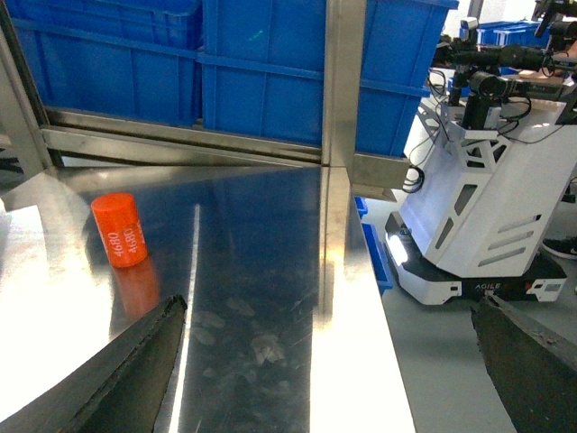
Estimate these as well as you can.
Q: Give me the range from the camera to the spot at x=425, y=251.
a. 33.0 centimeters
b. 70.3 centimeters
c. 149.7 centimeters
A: c. 149.7 centimeters
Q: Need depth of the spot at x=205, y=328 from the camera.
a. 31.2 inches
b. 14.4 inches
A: b. 14.4 inches
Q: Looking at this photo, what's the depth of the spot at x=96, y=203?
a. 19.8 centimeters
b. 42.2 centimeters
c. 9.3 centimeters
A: b. 42.2 centimeters
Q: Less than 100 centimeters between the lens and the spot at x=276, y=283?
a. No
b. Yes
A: b. Yes
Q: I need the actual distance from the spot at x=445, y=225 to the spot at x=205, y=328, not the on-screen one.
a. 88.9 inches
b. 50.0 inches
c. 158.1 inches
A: b. 50.0 inches
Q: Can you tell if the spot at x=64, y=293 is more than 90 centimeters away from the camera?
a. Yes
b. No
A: b. No
